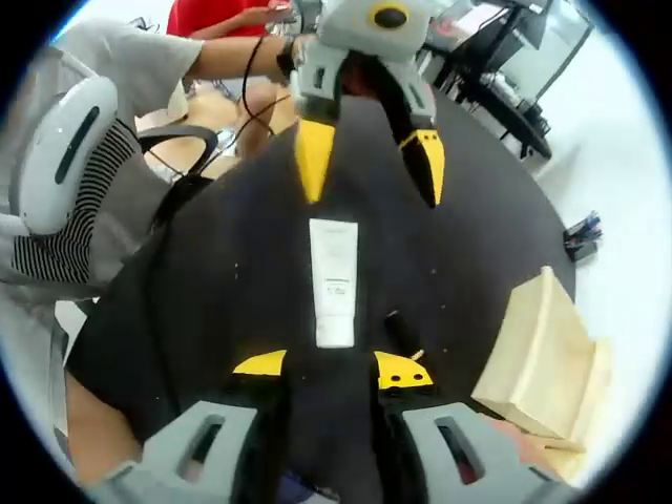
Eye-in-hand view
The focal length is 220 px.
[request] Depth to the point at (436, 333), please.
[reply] About 7.6 inches.
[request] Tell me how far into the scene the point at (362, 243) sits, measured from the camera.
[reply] About 8.3 inches.
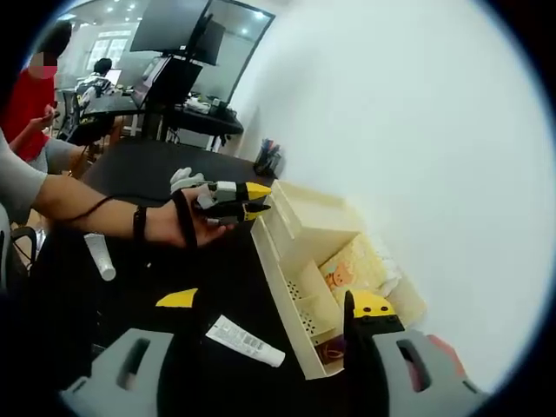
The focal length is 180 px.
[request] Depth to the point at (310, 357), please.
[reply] About 7.9 inches.
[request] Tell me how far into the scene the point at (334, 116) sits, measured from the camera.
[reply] About 20.8 inches.
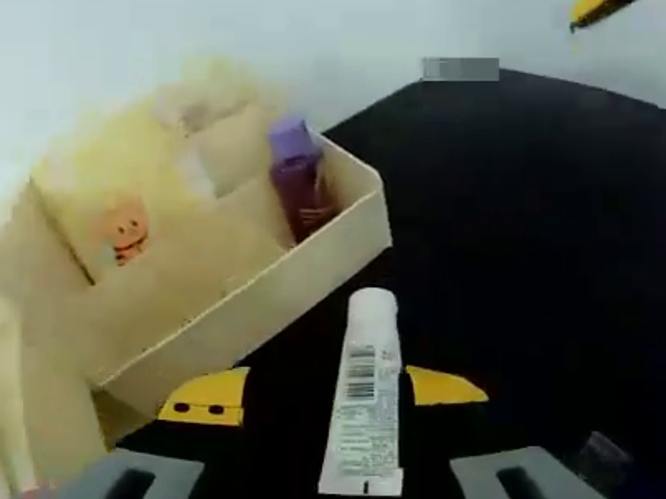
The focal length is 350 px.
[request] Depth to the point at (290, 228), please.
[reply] About 9.8 inches.
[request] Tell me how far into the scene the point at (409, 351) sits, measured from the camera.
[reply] About 7.6 inches.
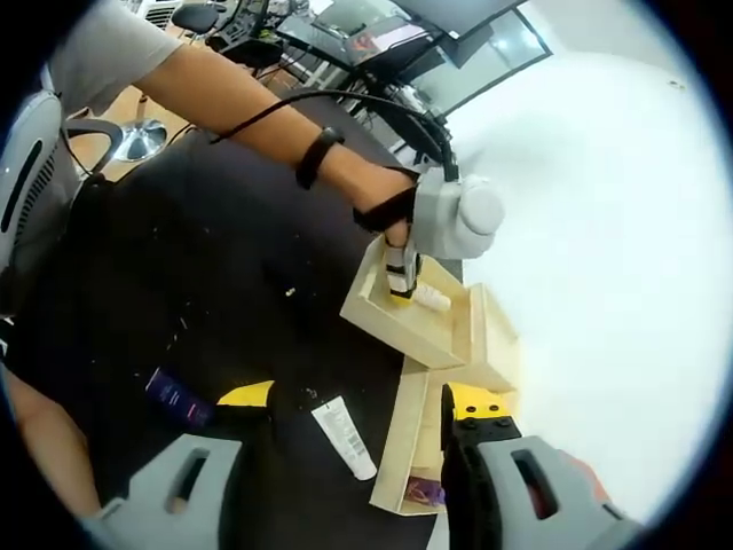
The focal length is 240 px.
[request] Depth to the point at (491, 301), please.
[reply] About 13.7 inches.
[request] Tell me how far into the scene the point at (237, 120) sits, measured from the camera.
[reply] About 6.4 inches.
